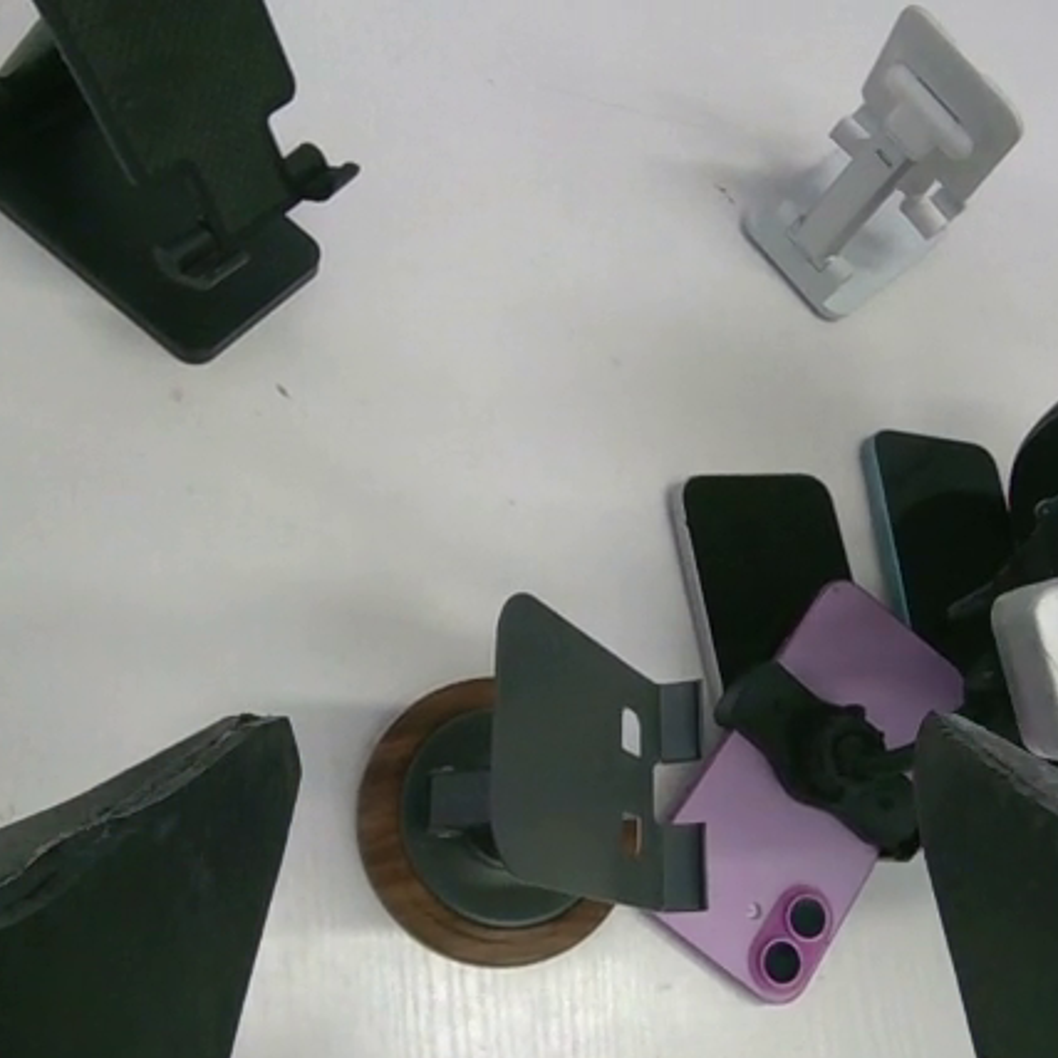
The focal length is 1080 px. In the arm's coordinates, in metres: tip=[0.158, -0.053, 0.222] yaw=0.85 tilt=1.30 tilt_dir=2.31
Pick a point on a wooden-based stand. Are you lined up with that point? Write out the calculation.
Wooden-based stand: pixel (415, 868)
Going straight down, the gripper lands at: (349, 918)
Error right in the image: about 0.017 m
Error up in the image: about 0.015 m
Image right, in the arm's axes = (cos(yaw), sin(yaw)) = (cos(0.85), sin(0.85)) = (0.660, 0.751)
Image up, in the arm's axes = (-sin(yaw), cos(yaw)) = (-0.751, 0.660)
Move = error right * image right + error up * image up = 0.017 * (0.660, 0.751) + 0.015 * (-0.751, 0.660) = (0.000, 0.023) m
Goal = tip + move = (0.158, -0.053) + (0.000, 0.023) = (0.158, -0.030) m
Length of the move = sqrt(0.000^2 + 0.023^2) = 0.023 m
Lined up (within 0.02 m)? 0.023 >= 0.02, so no
